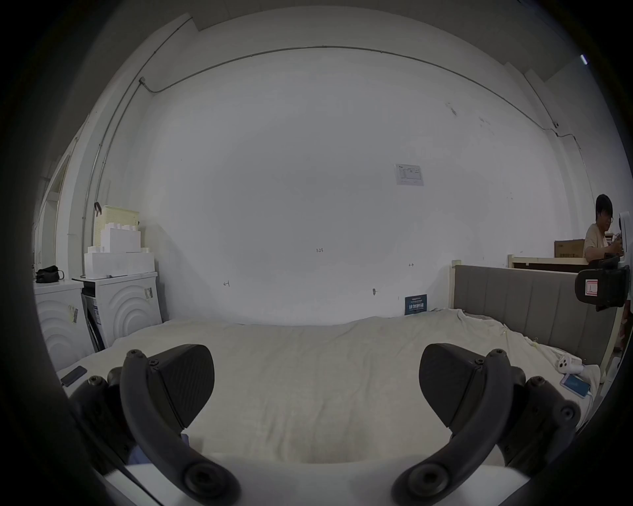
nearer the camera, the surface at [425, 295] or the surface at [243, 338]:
the surface at [243, 338]
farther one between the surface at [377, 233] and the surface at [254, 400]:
the surface at [377, 233]
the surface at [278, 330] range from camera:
99.1 cm
